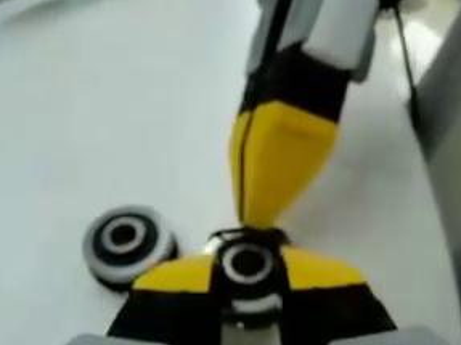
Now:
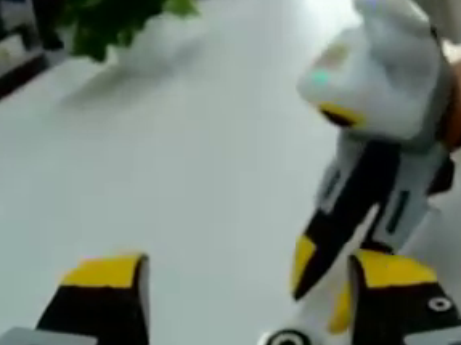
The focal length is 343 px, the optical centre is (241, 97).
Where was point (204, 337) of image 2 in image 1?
[47, 228]
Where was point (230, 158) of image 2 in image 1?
[135, 58]
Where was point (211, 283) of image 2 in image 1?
[73, 169]
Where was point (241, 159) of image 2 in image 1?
[146, 59]
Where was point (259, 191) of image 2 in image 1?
[155, 85]
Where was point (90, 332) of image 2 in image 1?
on the gripper
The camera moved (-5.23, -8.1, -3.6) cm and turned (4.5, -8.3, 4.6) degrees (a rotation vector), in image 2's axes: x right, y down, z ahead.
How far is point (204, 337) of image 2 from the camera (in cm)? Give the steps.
Match in image 1: (47, 228)
Lens distortion: too large to triangulate
Depth by eye ≈ 20.5 cm
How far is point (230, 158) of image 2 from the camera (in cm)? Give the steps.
Match in image 1: (135, 58)
Lens distortion: small
Without the rotation = (135, 58) rotated by (-4.5, 8.3, -4.6) degrees = (186, 92)
Parallax in y = 92 - 158 = -66 px
Pixels from centre = 92 - 97 = -5 px
Depth = (focal length × move down - pixels from centre × move ahead) / parallax = (343 × (-8.1) - (-5) × (-3.6)) / (-66) = (-2778.3 - 18) / (-66) = -2796.3 / (-66) = 42.4 cm
